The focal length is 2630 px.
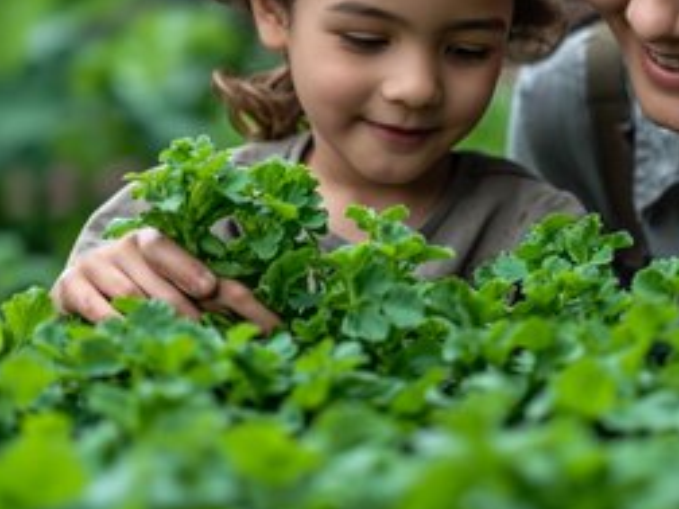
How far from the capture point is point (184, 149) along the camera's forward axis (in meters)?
2.00

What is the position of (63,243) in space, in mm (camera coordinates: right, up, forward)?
(-449, 18, 4326)

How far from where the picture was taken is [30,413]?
1.67 m

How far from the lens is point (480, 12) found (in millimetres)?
2460

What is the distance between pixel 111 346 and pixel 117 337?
0.02 metres

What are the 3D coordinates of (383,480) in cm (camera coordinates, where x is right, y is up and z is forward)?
(2, -11, 130)

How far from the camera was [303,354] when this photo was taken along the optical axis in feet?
6.20

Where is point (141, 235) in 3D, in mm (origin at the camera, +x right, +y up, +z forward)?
(-156, 15, 2094)

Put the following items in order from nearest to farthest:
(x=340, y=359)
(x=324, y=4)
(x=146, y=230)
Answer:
(x=340, y=359)
(x=146, y=230)
(x=324, y=4)

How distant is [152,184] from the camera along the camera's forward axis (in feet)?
6.61

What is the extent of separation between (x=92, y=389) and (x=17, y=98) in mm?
2921

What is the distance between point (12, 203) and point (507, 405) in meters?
3.10

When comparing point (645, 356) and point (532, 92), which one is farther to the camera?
point (532, 92)

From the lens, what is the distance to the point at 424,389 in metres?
1.64

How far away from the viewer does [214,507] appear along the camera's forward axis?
4.36 feet

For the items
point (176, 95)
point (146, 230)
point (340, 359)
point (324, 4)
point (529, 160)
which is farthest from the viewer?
point (176, 95)

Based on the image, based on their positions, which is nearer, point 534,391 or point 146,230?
point 534,391

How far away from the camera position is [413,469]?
4.16 ft

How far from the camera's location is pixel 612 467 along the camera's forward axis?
52.4 inches

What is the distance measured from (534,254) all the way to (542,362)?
0.82ft

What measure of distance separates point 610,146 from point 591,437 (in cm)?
141

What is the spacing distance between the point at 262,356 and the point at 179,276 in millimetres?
384
